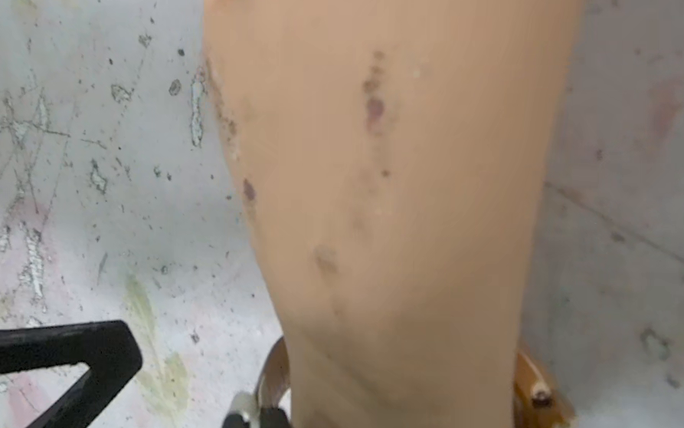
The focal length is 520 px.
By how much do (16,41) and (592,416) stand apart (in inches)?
9.46

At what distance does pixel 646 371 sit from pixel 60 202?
0.684ft

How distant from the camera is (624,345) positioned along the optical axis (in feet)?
0.38

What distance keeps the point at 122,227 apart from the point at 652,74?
17.0cm

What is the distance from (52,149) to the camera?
0.680 feet

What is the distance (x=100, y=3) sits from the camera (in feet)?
0.56

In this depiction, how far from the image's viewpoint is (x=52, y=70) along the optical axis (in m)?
0.19

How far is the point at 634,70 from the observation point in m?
0.10

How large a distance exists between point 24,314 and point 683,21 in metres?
0.29

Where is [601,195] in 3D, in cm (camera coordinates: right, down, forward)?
(4.8, -0.4, 10.9)

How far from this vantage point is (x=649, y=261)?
0.11 metres

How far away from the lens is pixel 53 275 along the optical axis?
230mm

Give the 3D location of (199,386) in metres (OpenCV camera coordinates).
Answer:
(-0.053, 0.057, 0.188)

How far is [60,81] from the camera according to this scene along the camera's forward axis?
0.19 m

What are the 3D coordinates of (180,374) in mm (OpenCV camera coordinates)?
(-62, 55, 193)

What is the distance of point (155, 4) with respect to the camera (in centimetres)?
15.6

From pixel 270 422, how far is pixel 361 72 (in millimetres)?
57
